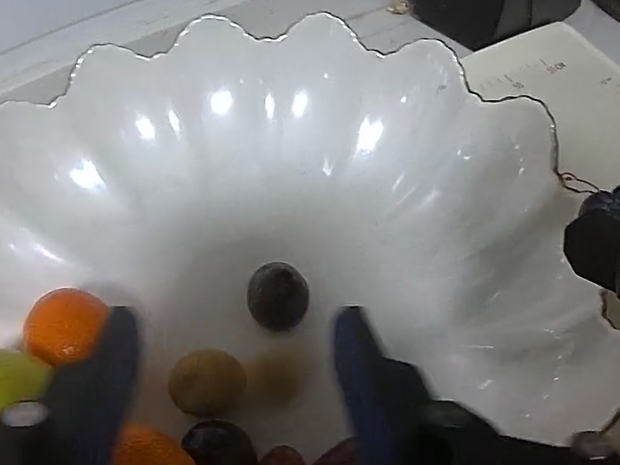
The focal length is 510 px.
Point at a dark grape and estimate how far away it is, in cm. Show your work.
Pixel: (279, 296)
Edge pixels: (278, 262), (278, 333)
Span in pixels = 333 - 262 = 71 px
Real span ~ 3.0 cm
Distance = focal length * real span / span in pixels = 510 * 3.0 / 71 = 21.5 cm
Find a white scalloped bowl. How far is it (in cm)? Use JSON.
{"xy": [241, 141], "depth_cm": 26.8}
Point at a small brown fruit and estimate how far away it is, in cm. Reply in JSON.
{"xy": [207, 381], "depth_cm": 17.3}
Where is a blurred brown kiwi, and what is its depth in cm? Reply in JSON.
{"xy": [279, 372], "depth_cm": 19.6}
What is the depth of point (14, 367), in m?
0.14
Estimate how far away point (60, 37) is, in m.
0.31
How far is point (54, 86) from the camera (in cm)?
30.7
